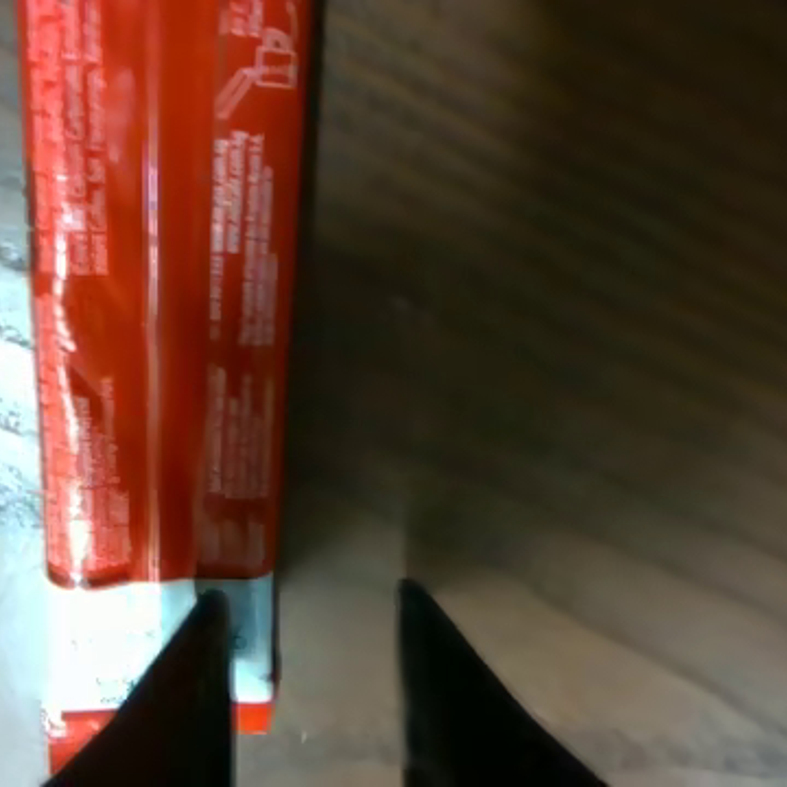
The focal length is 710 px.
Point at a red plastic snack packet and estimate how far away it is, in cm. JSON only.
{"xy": [162, 77], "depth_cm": 7.6}
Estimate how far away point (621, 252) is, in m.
0.087
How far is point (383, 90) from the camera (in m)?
0.080
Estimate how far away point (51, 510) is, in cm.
9.2
